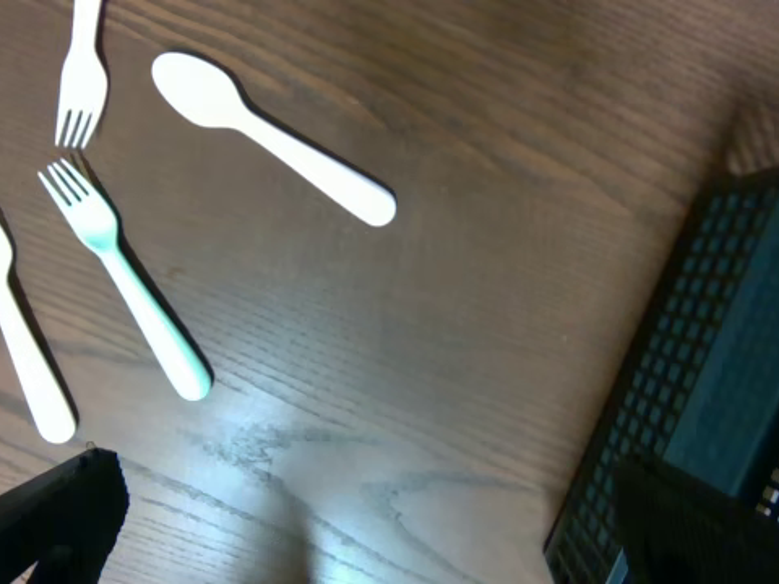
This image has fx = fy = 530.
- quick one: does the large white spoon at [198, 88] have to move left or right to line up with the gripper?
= right
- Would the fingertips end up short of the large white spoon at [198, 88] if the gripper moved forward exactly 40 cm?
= No
